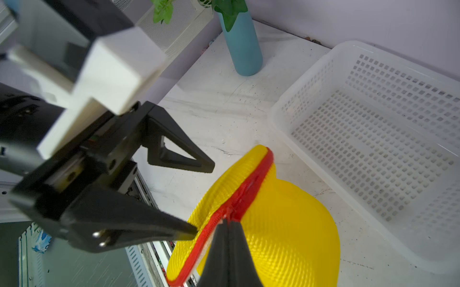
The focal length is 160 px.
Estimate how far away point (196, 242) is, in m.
0.12
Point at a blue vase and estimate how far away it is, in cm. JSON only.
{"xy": [241, 40], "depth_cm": 44.6}
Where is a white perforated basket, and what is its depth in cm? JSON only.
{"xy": [366, 117], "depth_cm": 39.4}
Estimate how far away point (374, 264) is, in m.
0.31
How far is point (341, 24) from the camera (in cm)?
41.9
